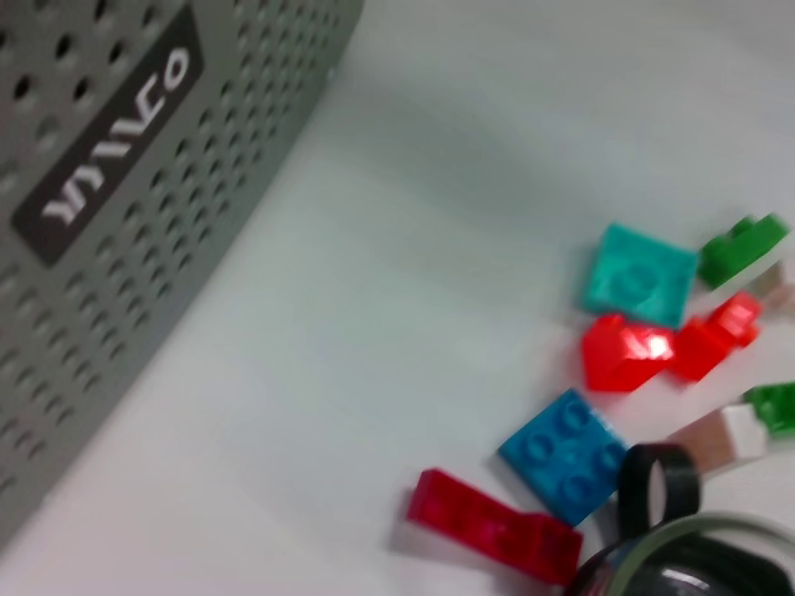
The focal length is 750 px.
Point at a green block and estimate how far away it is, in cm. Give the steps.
Pixel: (749, 241)
Endpoints: (698, 275), (779, 218)
Apparent span = √((779 − 698)² + (275 − 218)²) = 99 px
True span ≈ 3.4 cm
Depth = focal length × true span ÷ apparent span = 750 × 3.4 ÷ 99 = 25.8 cm
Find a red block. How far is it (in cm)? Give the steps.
Pixel: (534, 543)
Endpoints: (415, 489), (576, 562)
Apparent span = √((576 − 415)² + (562 − 489)²) = 177 px
True span ≈ 4.9 cm
Depth = focal length × true span ÷ apparent span = 750 × 4.9 ÷ 177 = 20.8 cm
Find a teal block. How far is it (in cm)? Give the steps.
Pixel: (641, 276)
Endpoints: (594, 264), (689, 291)
Apparent span = √((689 − 594)² + (291 − 264)²) = 99 px
True span ≈ 3.3 cm
Depth = focal length × true span ÷ apparent span = 750 × 3.3 ÷ 99 = 25.0 cm
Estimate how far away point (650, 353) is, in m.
0.233
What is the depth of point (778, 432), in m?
0.242
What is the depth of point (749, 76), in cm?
31.4
